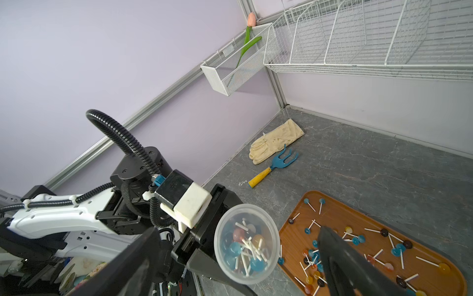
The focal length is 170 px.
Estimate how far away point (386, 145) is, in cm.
50.1
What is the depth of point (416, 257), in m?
0.330
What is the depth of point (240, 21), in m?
0.683
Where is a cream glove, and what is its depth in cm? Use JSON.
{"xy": [270, 143], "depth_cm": 73.4}
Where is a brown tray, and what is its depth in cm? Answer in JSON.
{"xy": [337, 216], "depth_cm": 43.9}
